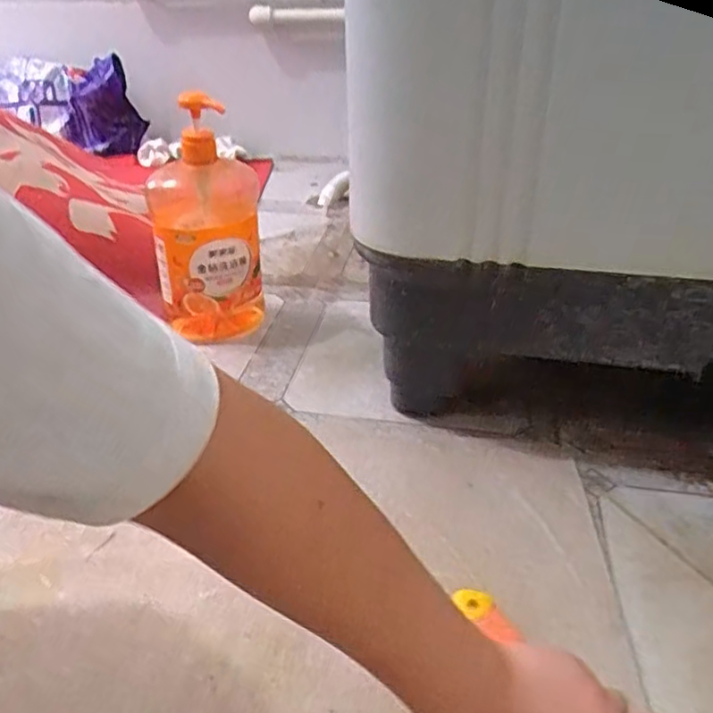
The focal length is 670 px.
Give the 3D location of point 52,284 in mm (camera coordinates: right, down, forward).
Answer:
(-95, -22, 207)

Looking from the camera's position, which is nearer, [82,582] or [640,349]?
[82,582]

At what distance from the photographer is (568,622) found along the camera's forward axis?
45.3 centimetres

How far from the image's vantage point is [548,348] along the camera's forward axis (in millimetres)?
562

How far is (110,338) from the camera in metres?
0.22

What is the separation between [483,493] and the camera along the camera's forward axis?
1.831 feet

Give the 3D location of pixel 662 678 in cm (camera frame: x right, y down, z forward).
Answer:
(19.7, 20.7, 42.8)

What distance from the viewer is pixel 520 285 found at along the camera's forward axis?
515 millimetres

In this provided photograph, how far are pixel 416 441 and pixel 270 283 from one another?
1.317 ft

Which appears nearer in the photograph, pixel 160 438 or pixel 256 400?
pixel 160 438

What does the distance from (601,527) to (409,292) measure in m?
0.24

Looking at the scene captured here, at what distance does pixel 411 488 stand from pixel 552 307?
0.19 metres

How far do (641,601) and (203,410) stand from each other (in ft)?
1.25

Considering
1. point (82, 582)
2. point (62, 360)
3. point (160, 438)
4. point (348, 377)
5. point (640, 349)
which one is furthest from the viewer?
point (348, 377)

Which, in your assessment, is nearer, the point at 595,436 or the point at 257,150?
the point at 595,436

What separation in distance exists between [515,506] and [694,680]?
171mm

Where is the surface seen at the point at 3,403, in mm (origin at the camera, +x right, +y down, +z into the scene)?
(-104, 14, 197)

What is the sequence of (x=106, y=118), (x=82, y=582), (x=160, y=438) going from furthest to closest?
(x=106, y=118) > (x=82, y=582) > (x=160, y=438)

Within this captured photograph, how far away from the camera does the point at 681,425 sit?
0.59 metres

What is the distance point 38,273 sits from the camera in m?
0.20

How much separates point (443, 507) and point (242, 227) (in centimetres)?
40.3

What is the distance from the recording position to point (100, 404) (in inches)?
8.54

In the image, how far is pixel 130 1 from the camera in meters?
1.32
